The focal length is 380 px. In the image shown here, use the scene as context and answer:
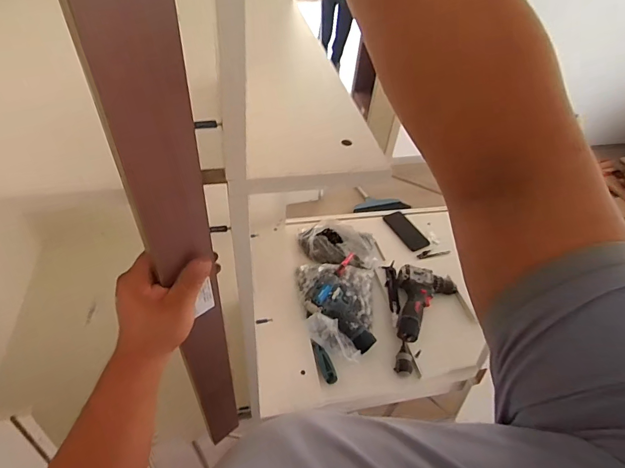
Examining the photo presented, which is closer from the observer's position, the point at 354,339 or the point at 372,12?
the point at 372,12

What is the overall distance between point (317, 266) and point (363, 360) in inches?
10.74

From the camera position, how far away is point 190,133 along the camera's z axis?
0.298m

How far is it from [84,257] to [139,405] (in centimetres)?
80.1

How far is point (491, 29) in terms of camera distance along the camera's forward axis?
22.6 cm

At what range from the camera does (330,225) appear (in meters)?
1.143

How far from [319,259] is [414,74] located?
87.8 cm

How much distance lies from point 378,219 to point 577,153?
1.044 metres

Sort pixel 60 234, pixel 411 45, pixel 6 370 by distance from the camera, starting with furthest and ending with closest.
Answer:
1. pixel 60 234
2. pixel 6 370
3. pixel 411 45

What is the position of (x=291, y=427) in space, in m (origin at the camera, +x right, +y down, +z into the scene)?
(-0.025, 0.232, 0.459)

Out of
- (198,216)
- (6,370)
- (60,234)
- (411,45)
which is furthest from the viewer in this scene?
(60,234)

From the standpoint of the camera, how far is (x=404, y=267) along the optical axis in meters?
1.060

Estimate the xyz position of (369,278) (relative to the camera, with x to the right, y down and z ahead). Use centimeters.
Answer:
(16.0, 12.4, 106.7)

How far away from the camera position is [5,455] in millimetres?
1041

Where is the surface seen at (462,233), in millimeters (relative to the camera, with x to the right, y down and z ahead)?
(113, 0, 288)

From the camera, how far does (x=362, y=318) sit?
99.1 cm

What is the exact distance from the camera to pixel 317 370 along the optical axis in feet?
2.972

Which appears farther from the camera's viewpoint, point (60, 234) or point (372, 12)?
point (60, 234)

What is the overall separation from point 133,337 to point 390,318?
0.749 m

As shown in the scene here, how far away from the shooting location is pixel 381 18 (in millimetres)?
240

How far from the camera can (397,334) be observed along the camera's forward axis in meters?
0.988

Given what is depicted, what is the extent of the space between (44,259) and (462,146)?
107.1 centimetres
